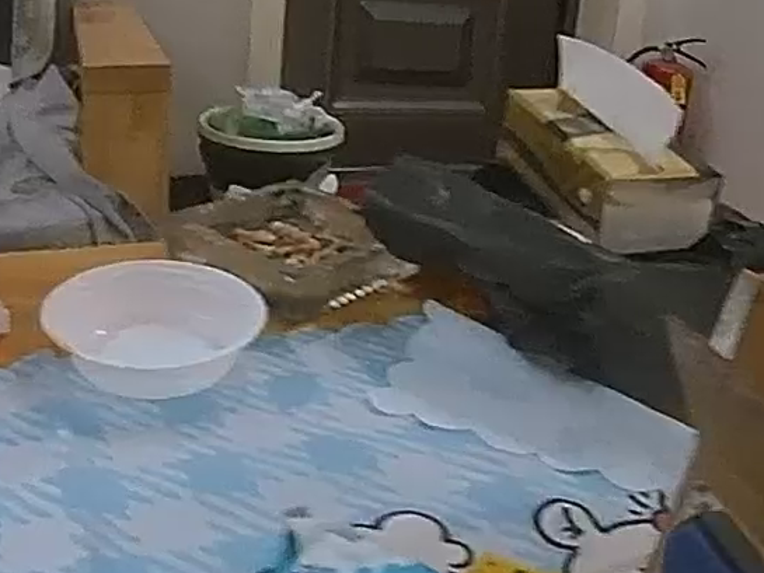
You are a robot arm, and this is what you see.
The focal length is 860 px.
Q1. Turning the photo upside down by spinning it 180 degrees, on which side would the white bowl at (145,327) appear, right or left?
a) right
b) left
A1. a) right

Q2. Cropping away the half of the image without the box at (642,201), which half would be kept, right or left?
a) right
b) left
A2. a) right

